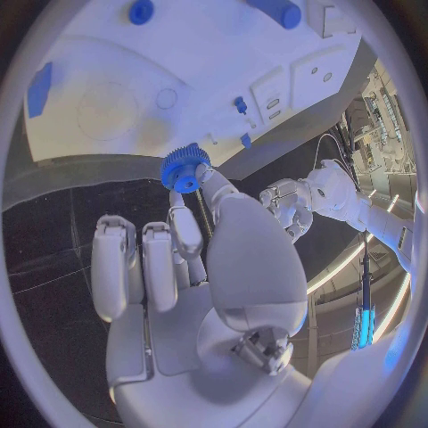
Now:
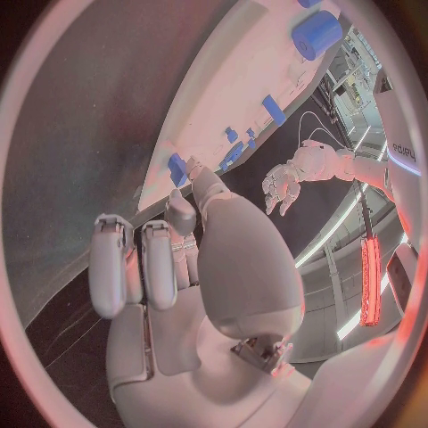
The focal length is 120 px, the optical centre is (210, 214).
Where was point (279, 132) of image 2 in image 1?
[287, 159]
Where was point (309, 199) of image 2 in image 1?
[304, 245]
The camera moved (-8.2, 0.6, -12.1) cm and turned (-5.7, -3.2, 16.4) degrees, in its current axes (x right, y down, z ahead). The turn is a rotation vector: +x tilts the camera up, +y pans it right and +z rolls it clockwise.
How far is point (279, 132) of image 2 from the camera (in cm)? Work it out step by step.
In image 1: (287, 159)
Lens distortion: too large to triangulate
Depth: about 66.2 cm
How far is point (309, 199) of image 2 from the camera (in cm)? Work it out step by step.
In image 1: (304, 245)
Lens distortion: too large to triangulate
Depth: about 96.0 cm
